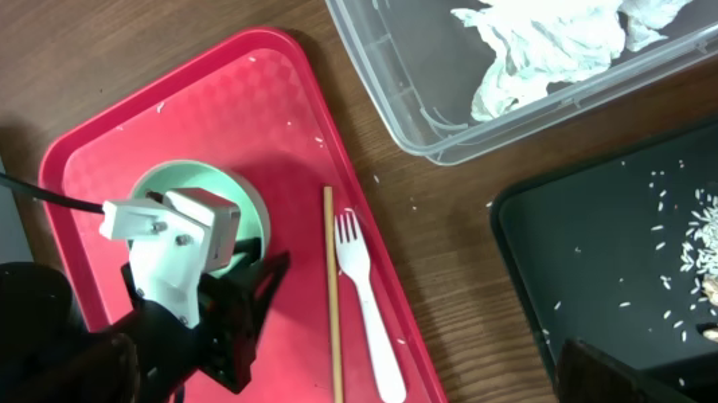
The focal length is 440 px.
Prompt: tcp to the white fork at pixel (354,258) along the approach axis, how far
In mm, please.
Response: About 228 mm.

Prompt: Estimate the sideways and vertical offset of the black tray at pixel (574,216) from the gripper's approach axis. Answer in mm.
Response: Move 168 mm right and 75 mm down.

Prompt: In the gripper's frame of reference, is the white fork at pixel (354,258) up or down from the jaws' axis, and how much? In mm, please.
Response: The gripper should go 120 mm down.

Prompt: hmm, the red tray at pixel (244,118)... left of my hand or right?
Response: I'd say left.

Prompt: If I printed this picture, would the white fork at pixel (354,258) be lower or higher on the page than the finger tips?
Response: In the picture, the white fork at pixel (354,258) appears higher than the finger tips.

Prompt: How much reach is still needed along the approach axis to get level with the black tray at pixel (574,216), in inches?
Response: Approx. 8.5 in.

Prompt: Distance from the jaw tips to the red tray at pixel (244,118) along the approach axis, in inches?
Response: 12.0 in.

